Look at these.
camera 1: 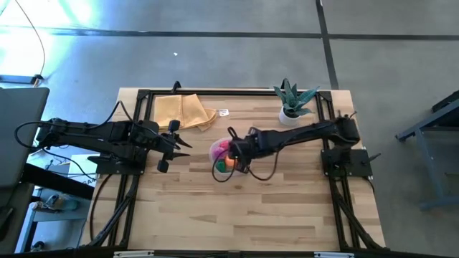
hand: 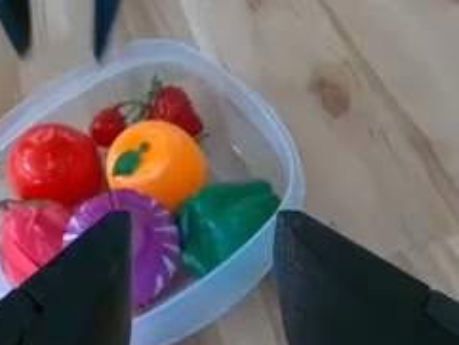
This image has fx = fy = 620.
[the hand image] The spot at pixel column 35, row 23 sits 477 mm from the camera.
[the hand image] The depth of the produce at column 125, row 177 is 309 mm.
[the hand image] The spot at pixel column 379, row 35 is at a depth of 404 mm.
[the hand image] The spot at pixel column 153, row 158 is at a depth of 312 mm.
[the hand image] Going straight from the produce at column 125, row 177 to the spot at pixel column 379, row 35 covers 198 mm.
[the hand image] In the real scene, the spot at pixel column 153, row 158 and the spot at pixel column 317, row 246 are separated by 226 mm, point to point.
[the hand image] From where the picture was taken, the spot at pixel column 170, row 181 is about 309 mm away.
